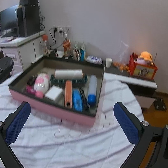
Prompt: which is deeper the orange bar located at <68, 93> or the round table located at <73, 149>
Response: orange bar

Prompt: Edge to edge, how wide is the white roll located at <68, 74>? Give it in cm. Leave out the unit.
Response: 3.7

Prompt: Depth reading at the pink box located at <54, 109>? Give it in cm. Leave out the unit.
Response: 23.5

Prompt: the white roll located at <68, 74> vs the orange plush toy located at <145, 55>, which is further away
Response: orange plush toy

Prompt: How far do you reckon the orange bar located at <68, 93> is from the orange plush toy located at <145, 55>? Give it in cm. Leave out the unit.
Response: 99.6

